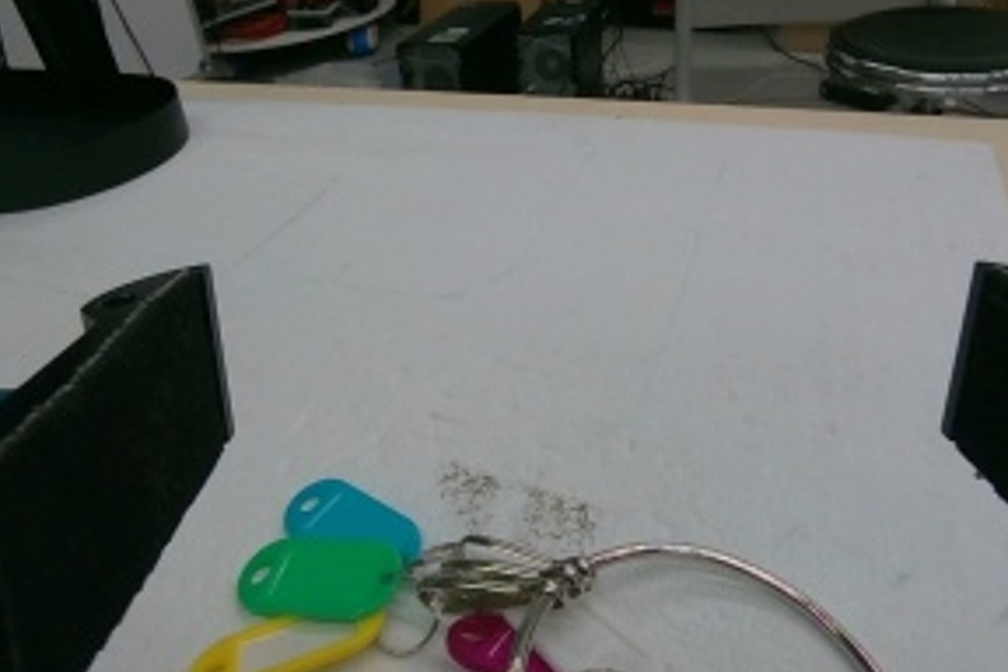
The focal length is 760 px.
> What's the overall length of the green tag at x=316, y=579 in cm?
Maybe 4.4 centimeters.
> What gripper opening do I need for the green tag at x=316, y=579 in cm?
Looks like 2.0 centimeters.
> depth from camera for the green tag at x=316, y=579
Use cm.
19.7 centimeters or so.
